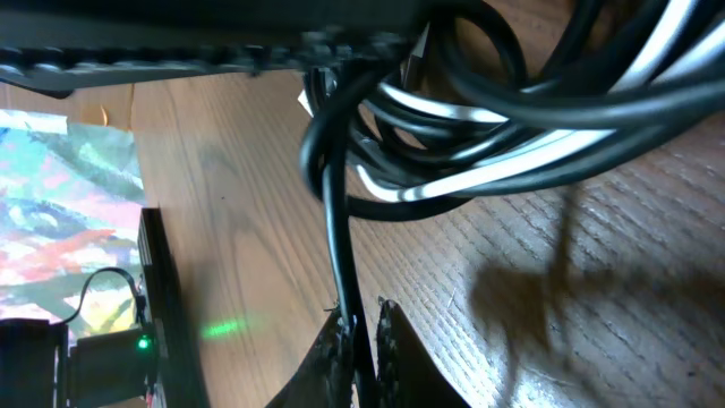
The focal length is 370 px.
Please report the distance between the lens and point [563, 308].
roughly 0.085 m
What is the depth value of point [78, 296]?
roughly 0.962 m
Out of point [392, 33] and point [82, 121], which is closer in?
point [392, 33]
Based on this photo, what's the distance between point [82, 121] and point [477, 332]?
roughly 0.871 m
